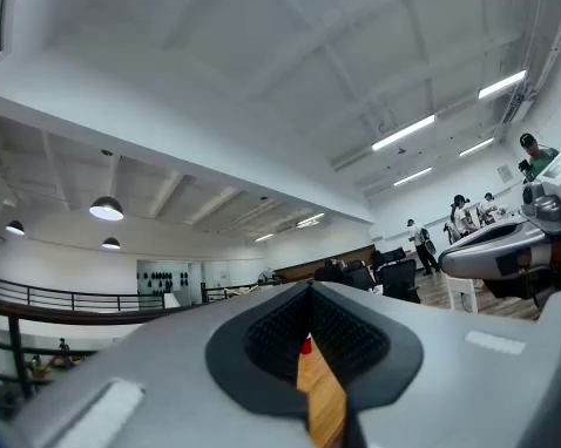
Given pixel x=430, y=88 and pixel x=254, y=203, return the one farther from the camera.
pixel x=254, y=203
Determine whether pixel x=218, y=133 is positioned farther from the camera than pixel x=166, y=100. Write 1 for yes and 0 for no.
1
How long would a straight line from pixel x=162, y=301 to pixel x=356, y=151 be? (Unit: m) Round it. Leave out the unit.
7.8
distance from pixel x=166, y=100 to pixel x=254, y=203? (Unit: m) Round it. Leave out the unit.
4.6
What is the distance between the camera and pixel x=162, y=301? (Unit: m) Round it. Leave out the unit.
5.7
i need the depth for pixel x=356, y=151
(Unit: m) Round it. Leave out the unit.
3.9
